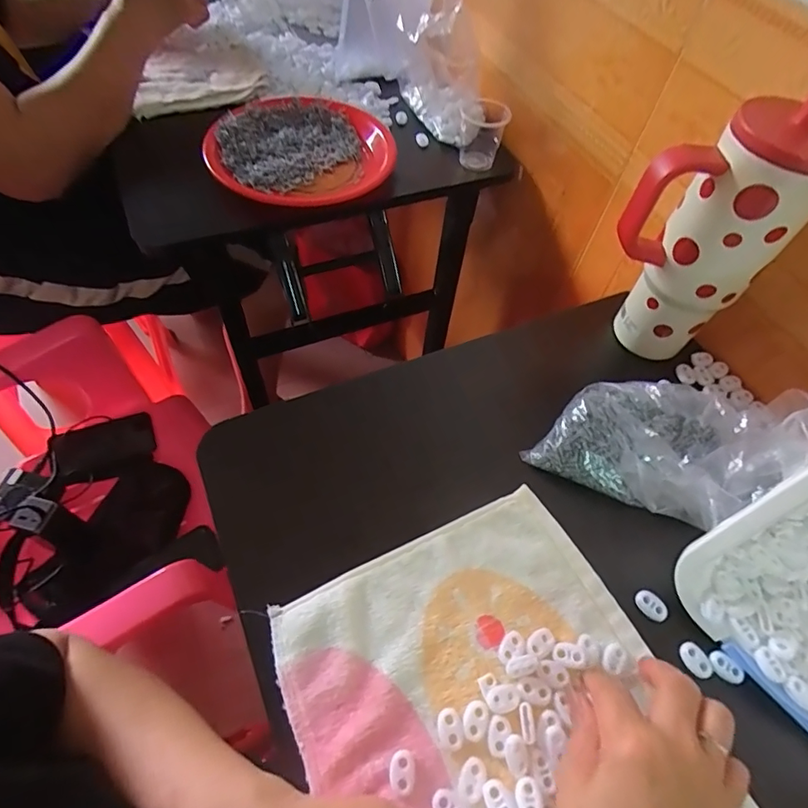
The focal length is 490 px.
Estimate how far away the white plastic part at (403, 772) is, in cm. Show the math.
Endpoints: (403, 749), (403, 796)
True size ≈ 2.8 cm
Apparent size = 796 - 749 = 47 px
Distance from the camera = focal length × true size / apparent size = 490 × 2.8 / 47 = 29.2 cm
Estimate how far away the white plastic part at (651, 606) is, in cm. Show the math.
Endpoints: (637, 592), (665, 620)
True size ≈ 2.9 cm
Apparent size = √((665 - 637)² + (620 - 592)²) = 40 px
Distance from the camera = focal length × true size / apparent size = 490 × 2.9 / 40 = 35.5 cm
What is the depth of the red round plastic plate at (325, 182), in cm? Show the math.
Endpoints: (201, 152), (396, 152)
True size ≈ 24.9 cm
Apparent size = 396 - 201 = 195 px
Distance from the camera = focal length × true size / apparent size = 490 × 24.9 / 195 = 62.6 cm
